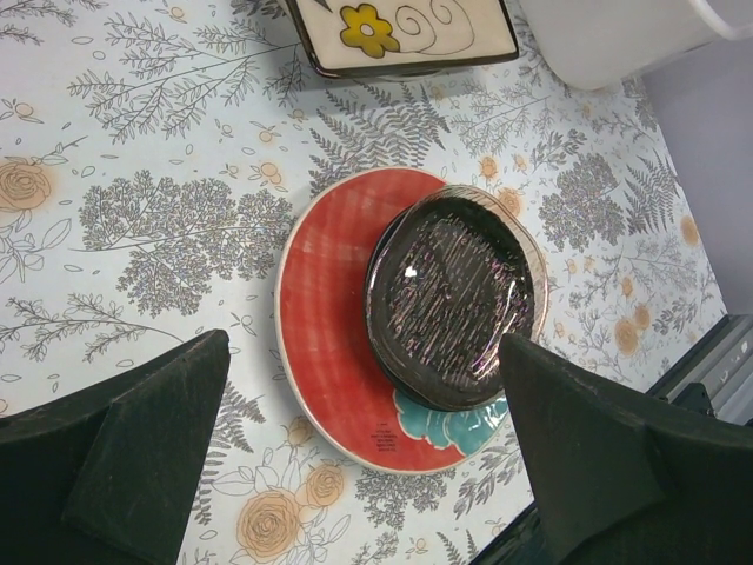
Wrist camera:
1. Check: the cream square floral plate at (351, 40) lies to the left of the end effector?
yes
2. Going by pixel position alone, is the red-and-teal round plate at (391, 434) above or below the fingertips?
In the picture, the red-and-teal round plate at (391, 434) is below the fingertips.
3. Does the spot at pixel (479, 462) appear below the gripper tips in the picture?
Yes.
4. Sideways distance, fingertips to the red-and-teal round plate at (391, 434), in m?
Roughly 0.017 m right.
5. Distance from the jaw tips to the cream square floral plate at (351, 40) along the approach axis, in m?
Approx. 0.251 m.
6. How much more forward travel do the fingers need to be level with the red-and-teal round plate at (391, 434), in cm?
It's 4.0 cm.
